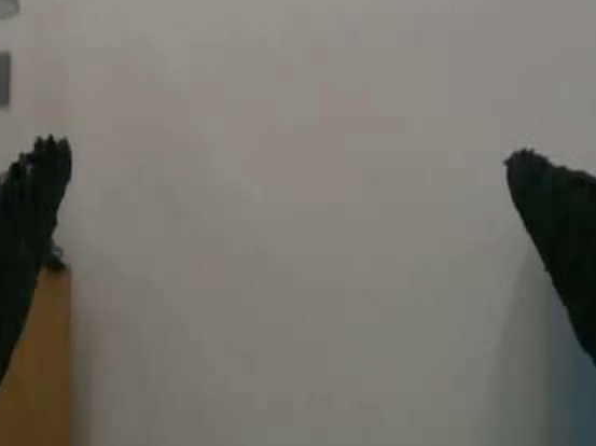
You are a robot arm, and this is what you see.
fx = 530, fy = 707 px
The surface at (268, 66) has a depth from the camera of 0.97 m.
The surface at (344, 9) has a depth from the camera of 0.94 m.
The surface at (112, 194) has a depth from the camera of 1.03 m.
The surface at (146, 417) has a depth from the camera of 1.03 m.
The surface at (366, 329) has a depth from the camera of 0.95 m.
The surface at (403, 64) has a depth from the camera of 0.93 m.
